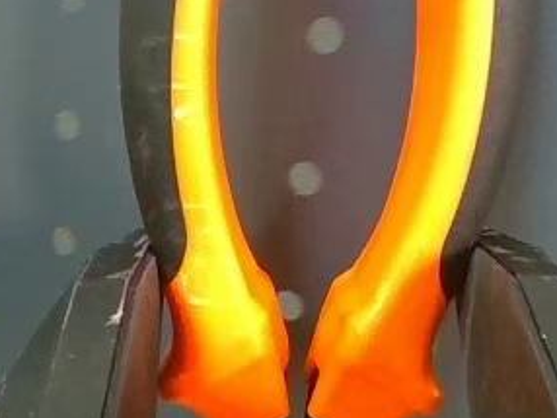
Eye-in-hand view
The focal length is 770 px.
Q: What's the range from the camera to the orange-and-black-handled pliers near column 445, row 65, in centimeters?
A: ~11.7 centimeters
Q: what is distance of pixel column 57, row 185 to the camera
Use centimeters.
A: ~15.8 centimeters
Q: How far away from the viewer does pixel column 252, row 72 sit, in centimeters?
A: ~13.7 centimeters
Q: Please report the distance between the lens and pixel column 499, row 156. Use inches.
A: ~4.8 inches
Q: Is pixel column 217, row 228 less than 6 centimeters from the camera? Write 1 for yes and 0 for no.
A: 0
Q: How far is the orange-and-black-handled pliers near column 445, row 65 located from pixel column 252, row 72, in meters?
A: ~0.036 meters
